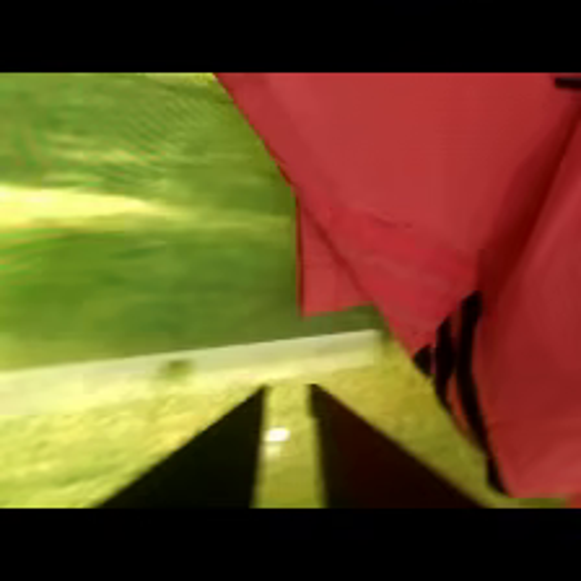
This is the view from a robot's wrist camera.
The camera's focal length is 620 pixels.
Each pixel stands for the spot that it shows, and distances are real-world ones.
Measure how far point x=32, y=208 and point x=169, y=195 are from each other.
roughly 5.0 cm

What's the camera's distance to point x=45, y=198?
roughly 21.6 cm

What's the range from the camera to point x=110, y=180?
roughly 22.5 cm

What's the camera's distance to point x=169, y=195?
roughly 23.7 cm

So how far away from us is point x=361, y=156 in this picture?
roughly 25.3 cm

Please verify whether the lens is less than 46 cm from point x=234, y=377. (Y/N)
Y

Guess how far point x=201, y=387 is from the lens.
roughly 26.3 cm

